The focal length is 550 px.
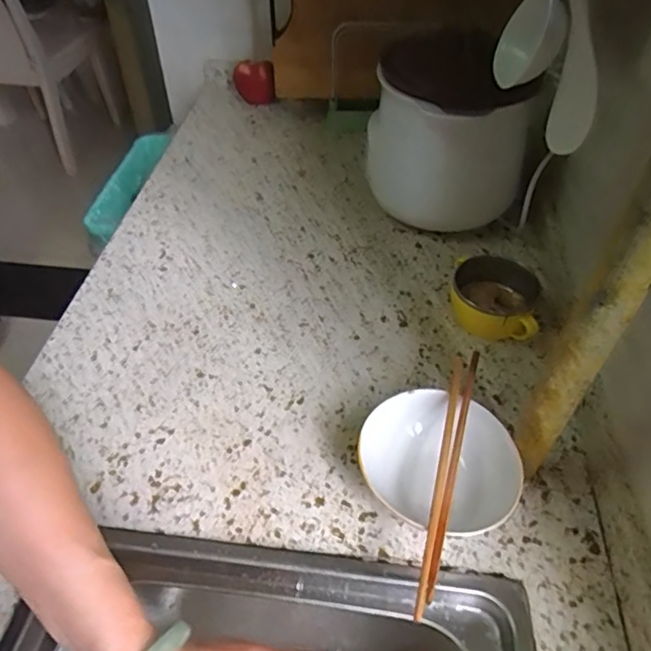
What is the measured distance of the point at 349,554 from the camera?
0.465 meters

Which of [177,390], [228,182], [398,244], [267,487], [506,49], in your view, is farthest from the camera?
[228,182]

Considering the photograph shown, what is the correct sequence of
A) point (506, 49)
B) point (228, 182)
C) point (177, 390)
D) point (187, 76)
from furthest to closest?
1. point (187, 76)
2. point (228, 182)
3. point (177, 390)
4. point (506, 49)

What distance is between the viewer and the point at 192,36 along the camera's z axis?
3.325ft

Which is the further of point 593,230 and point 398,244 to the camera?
point 398,244

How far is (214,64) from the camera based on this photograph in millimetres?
1046

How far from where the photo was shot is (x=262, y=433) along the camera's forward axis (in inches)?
21.45

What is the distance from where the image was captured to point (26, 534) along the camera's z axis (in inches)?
13.03

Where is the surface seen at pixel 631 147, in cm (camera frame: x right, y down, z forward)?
(33.0, -19.2, 59.3)

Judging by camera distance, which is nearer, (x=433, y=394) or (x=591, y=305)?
(x=591, y=305)

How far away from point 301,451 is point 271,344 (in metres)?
0.143

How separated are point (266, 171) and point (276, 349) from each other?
0.370m

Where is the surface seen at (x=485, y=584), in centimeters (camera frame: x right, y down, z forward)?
(13.0, 21.0, 44.6)

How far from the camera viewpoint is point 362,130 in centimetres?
91.1

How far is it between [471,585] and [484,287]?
338 mm

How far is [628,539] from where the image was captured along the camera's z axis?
1.443 feet

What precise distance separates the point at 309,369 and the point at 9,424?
0.314 metres

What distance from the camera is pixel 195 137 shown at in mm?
939

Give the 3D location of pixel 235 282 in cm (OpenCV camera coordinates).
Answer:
(-11.4, -5.5, 69.4)

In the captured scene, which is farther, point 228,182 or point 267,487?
point 228,182

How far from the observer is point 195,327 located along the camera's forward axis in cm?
64.3

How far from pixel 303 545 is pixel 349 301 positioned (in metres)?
0.303

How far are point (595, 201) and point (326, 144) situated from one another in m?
0.443
